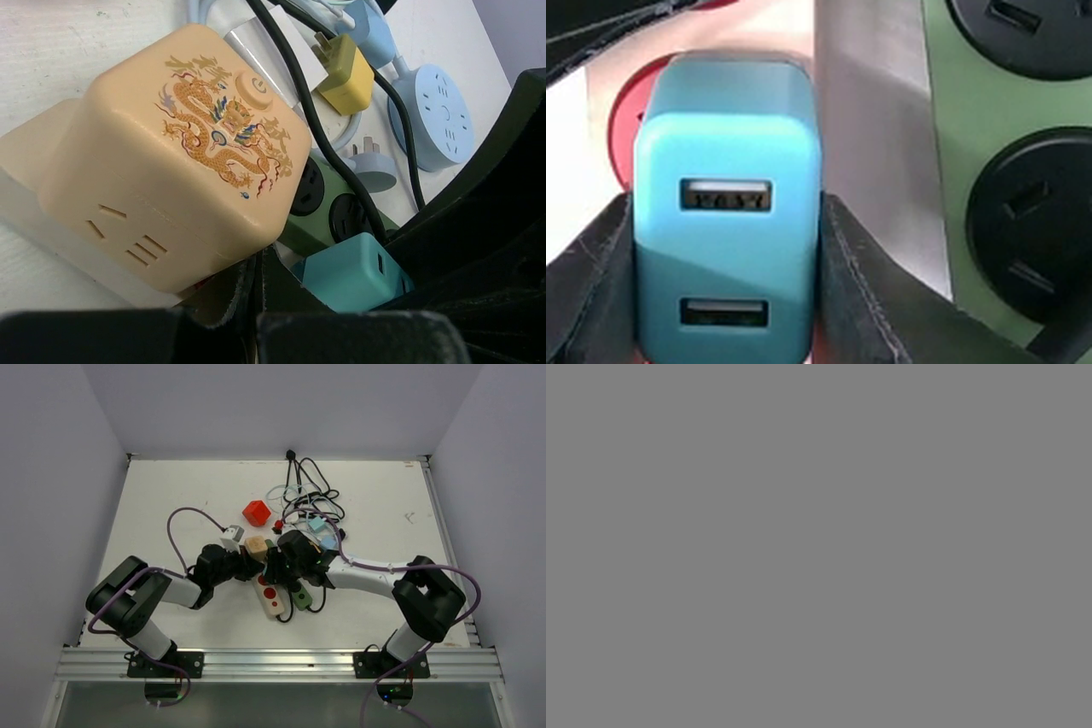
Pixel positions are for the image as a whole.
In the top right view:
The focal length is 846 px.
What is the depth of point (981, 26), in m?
0.144
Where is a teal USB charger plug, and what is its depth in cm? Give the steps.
Location: (724, 219)
Endpoints: (632, 216), (819, 216)
Span in the image = 819 - 632 = 187 px
Real span ≈ 2.7 cm
Distance = focal length × real span / span in the image = 846 × 2.7 / 187 = 12.2 cm
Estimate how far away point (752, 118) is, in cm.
11.9
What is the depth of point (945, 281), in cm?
18.6
